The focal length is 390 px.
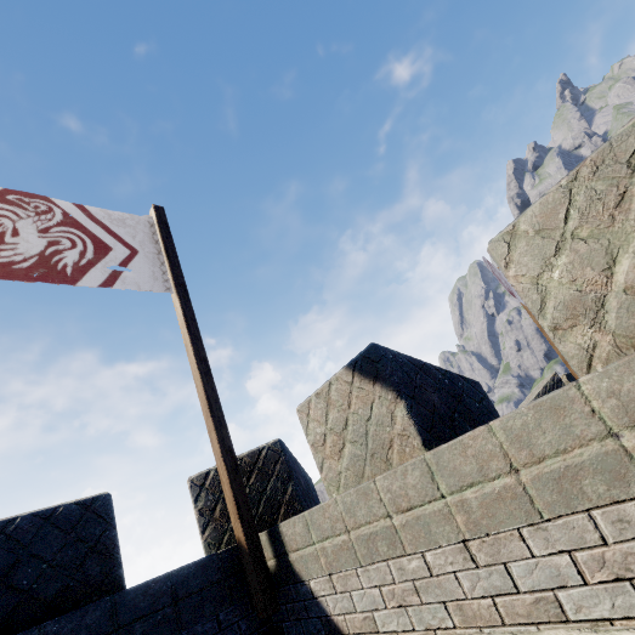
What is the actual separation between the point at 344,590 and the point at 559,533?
1.95m

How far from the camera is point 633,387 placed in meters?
1.72

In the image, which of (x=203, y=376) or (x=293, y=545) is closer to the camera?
(x=293, y=545)

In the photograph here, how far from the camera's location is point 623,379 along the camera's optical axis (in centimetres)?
175

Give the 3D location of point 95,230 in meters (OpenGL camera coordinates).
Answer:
(-2.90, 1.12, -5.08)

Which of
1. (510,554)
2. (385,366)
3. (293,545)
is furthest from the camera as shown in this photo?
(293,545)

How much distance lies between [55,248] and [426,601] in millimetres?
5122

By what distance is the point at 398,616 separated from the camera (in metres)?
2.68

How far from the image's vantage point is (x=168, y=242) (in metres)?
5.60

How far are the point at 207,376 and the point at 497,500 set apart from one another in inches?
135

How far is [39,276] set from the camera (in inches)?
168

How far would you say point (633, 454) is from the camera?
5.62 feet

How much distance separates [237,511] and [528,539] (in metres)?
2.83

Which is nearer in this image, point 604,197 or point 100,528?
point 604,197

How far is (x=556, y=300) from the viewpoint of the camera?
2.21 metres

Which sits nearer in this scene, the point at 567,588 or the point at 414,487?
the point at 567,588

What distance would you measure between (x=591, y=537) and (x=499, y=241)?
1.65m

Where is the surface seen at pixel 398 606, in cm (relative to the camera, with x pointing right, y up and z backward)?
(58, -208, -268)

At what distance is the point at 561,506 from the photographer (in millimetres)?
1917

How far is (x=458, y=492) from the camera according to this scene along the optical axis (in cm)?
234

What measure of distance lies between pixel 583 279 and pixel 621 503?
110 centimetres

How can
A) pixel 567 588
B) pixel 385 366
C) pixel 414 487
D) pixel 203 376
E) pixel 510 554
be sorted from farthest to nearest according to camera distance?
pixel 203 376 → pixel 385 366 → pixel 414 487 → pixel 510 554 → pixel 567 588

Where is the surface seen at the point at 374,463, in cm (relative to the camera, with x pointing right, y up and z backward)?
(48, -124, -322)
